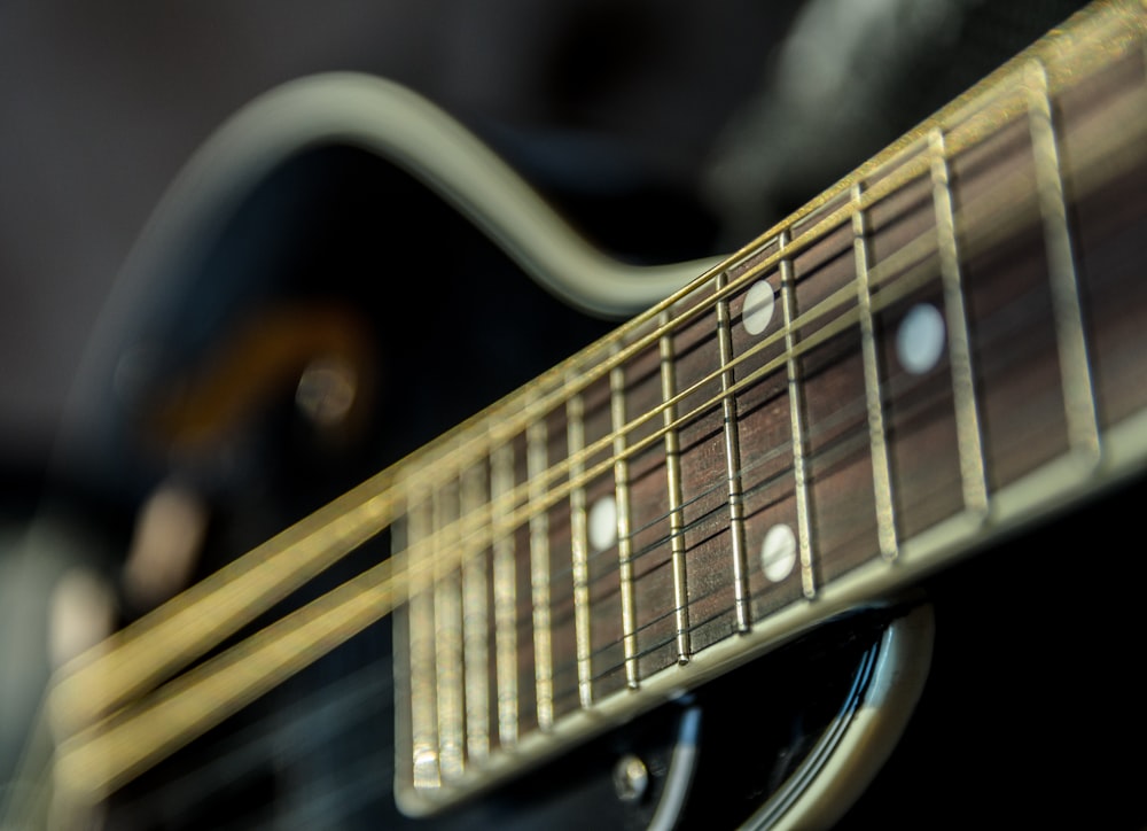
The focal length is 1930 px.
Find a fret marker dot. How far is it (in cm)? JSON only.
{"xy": [920, 339], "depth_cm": 16.6}
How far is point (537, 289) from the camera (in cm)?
22.8
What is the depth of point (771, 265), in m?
0.181
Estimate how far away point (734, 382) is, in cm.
18.3
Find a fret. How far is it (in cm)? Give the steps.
Location: (1060, 270)
Opposite edges: (1032, 63), (1087, 456)
Apparent size = sqrt((1087 - 1032)^2 + (456 - 63)^2) = 397 px
True size: about 3.2 cm
Depth = focal length * true size / apparent size = 1930 * 3.2 / 397 = 15.6 cm
